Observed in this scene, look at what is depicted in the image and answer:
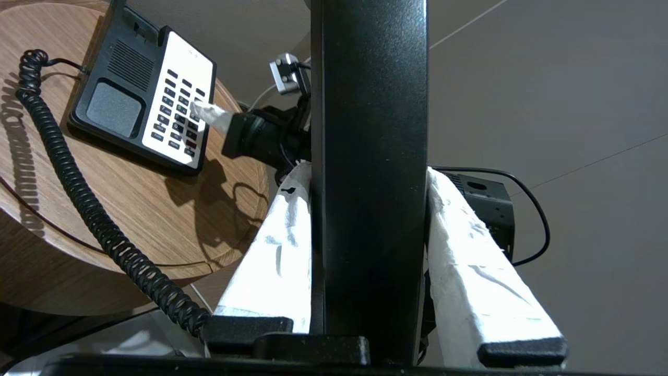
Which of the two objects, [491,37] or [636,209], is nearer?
[636,209]

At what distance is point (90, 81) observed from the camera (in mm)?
372

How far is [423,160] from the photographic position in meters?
0.119

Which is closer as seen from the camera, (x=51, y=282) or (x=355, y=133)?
(x=355, y=133)

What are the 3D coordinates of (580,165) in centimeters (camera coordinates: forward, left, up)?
(85.8, -62.7, 6.7)

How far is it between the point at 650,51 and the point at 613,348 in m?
0.708

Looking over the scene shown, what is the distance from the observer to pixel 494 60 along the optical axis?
0.967 meters

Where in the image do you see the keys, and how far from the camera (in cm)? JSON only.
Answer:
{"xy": [179, 118], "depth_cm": 45.7}

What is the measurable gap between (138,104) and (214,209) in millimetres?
169

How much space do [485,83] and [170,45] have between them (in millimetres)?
841

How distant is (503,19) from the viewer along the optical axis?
95.7 cm

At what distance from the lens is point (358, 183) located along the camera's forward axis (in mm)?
118

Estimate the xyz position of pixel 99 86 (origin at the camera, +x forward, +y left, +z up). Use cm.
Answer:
(38.4, 27.0, 12.0)

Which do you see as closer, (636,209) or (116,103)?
(116,103)

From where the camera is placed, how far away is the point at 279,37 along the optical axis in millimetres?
824

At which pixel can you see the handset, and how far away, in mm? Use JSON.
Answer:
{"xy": [370, 130], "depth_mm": 117}

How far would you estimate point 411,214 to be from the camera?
0.120m

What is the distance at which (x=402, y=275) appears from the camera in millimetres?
120
